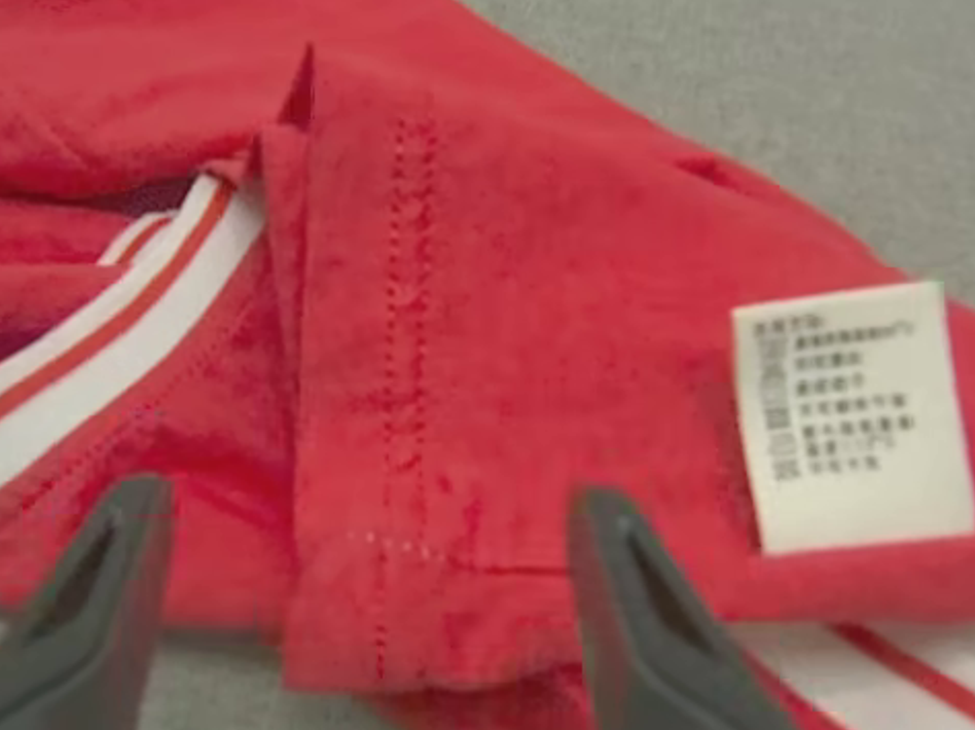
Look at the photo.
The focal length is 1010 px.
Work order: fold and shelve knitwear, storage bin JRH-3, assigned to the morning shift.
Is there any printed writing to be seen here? Yes, there is small dark printing on the tag at the right.
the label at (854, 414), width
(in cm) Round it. approximately 3 cm
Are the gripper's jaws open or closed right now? The gripper is open, with its two fingers spread apart.
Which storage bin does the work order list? The work order lists storage bin JRH-3.
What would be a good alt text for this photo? A gripper hovers over a crumpled red garment with white striped trim and a white care label, lying on a grey surface.
